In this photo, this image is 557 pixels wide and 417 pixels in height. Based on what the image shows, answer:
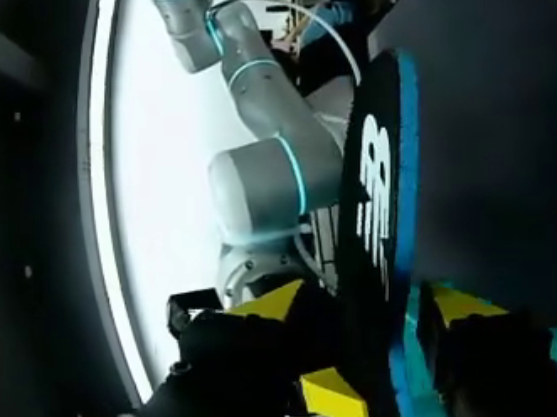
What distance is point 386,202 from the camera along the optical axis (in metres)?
0.099

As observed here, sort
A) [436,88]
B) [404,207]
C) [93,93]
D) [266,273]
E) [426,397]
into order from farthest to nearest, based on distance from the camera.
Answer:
1. [93,93]
2. [426,397]
3. [436,88]
4. [266,273]
5. [404,207]

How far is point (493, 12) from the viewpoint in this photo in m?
0.392

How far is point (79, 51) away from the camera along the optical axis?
2677mm

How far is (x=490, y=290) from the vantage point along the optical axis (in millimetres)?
524

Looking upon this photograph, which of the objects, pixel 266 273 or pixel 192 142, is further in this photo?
pixel 192 142

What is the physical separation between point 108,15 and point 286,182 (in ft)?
11.166

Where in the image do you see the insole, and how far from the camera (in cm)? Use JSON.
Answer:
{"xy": [374, 190], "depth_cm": 11.0}

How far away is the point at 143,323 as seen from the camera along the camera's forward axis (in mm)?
3206

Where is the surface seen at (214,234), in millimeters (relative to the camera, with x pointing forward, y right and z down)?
(3124, -570, 238)

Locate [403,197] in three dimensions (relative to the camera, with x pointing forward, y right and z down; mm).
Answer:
(87, 32, -2)

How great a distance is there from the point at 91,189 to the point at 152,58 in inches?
51.31

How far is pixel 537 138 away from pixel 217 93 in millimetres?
2942

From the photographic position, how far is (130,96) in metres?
3.012

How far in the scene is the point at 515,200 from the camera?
1.427ft

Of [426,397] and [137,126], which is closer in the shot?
[426,397]

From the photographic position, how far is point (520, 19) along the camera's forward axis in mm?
342

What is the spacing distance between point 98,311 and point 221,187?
307.9 centimetres
